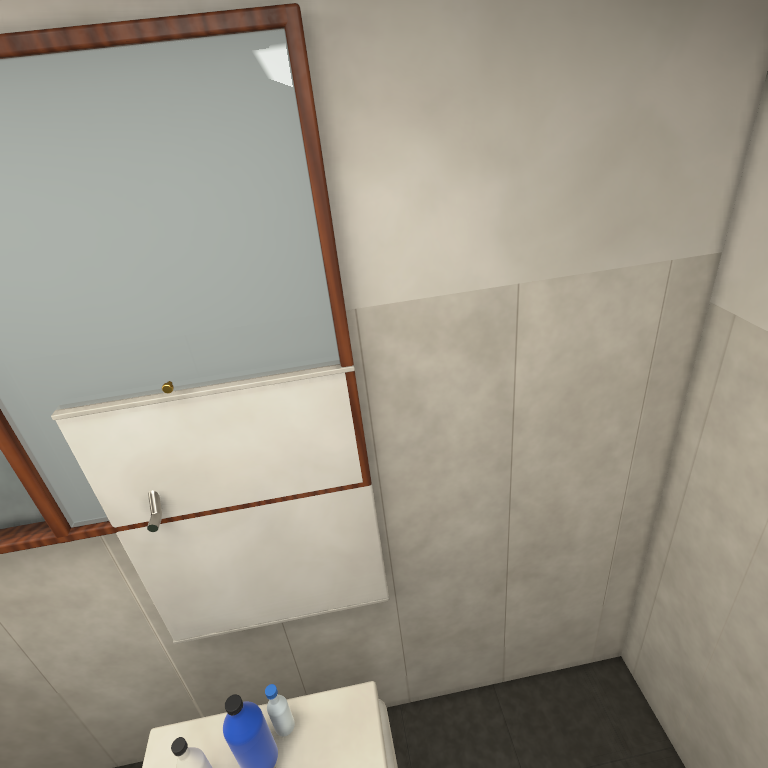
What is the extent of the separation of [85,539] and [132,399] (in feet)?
2.037

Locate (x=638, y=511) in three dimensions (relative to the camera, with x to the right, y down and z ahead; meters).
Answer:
(0.978, 0.490, 1.936)

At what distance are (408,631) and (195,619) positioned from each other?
2.832 feet

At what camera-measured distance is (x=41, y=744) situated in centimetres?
209.6

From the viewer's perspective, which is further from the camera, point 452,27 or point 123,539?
point 123,539

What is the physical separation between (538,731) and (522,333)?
186.1cm

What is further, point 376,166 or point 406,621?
point 406,621

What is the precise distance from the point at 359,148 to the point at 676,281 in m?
0.979

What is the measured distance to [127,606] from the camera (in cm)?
176.9

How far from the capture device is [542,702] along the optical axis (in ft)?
7.599

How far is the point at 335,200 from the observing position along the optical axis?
1197 millimetres

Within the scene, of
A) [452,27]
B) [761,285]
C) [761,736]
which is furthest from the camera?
[761,736]

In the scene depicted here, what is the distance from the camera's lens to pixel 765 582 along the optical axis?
1470mm

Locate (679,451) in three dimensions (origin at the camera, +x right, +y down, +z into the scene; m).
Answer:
(1.032, 0.236, 1.759)

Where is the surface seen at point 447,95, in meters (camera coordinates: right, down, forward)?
(0.141, -0.643, 1.122)

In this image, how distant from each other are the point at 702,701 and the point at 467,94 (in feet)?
7.238

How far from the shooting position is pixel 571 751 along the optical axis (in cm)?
214.1

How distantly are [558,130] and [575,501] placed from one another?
4.131 feet

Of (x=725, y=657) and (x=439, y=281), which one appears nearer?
(x=439, y=281)

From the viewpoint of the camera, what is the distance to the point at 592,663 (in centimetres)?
244.2

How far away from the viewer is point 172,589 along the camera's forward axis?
5.363ft

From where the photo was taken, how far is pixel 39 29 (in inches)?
37.78

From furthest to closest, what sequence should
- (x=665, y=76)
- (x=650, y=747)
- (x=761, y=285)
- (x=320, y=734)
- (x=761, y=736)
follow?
1. (x=650, y=747)
2. (x=761, y=736)
3. (x=320, y=734)
4. (x=761, y=285)
5. (x=665, y=76)
